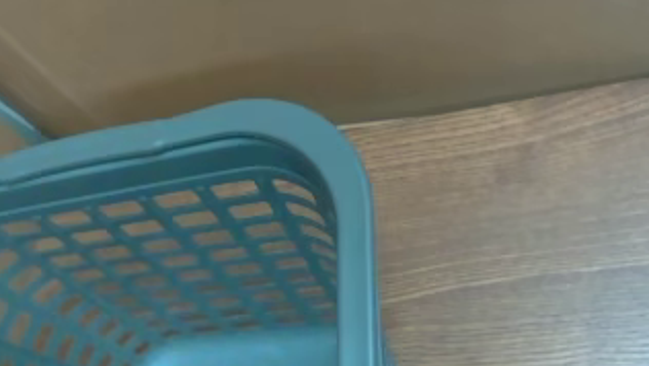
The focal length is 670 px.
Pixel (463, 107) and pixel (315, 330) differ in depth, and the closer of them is pixel (315, 330).
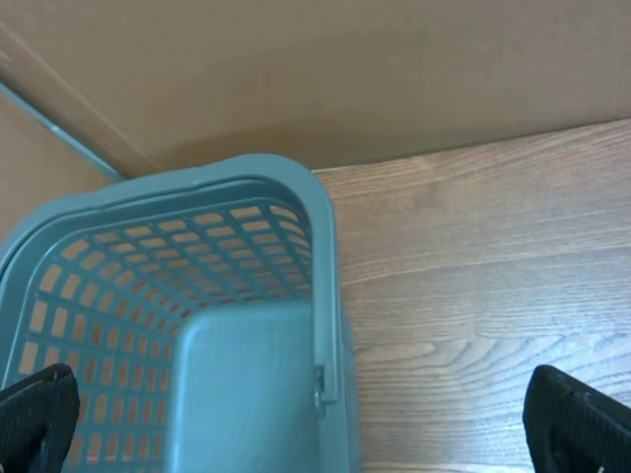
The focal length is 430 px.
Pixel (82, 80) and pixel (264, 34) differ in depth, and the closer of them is pixel (264, 34).
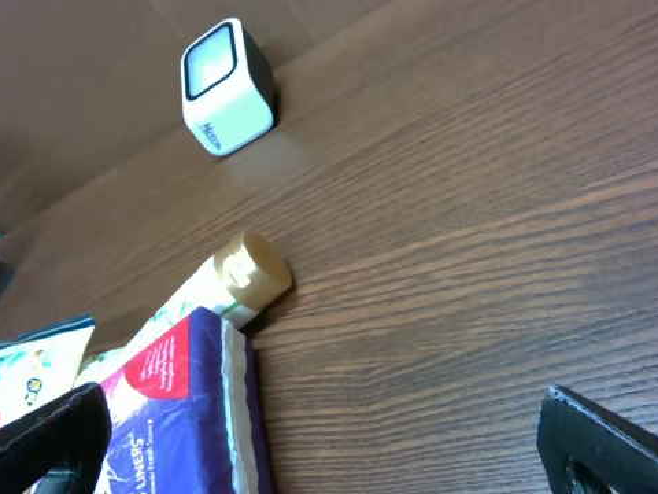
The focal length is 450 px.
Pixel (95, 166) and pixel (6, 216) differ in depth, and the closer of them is pixel (95, 166).
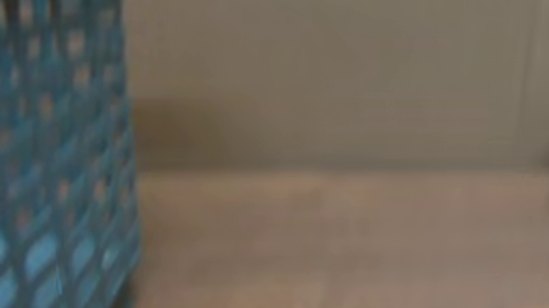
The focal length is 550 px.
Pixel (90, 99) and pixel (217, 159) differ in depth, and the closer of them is pixel (90, 99).
